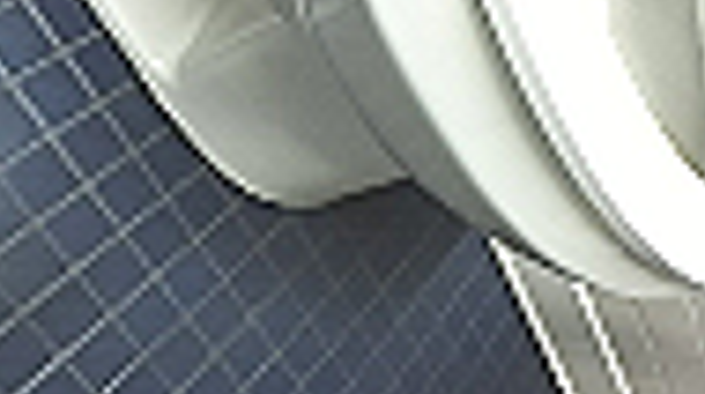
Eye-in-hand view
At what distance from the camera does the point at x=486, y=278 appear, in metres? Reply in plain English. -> The z-distance from the camera to the point at x=486, y=278 is 0.93m.
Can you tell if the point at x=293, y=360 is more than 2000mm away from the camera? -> no
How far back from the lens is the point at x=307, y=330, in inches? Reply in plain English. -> Seen from the camera, the point at x=307, y=330 lies at a depth of 29in.
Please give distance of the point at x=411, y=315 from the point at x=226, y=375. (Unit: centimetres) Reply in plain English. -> The Euclidean distance from the point at x=411, y=315 to the point at x=226, y=375 measures 26cm.
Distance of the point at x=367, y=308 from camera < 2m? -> yes
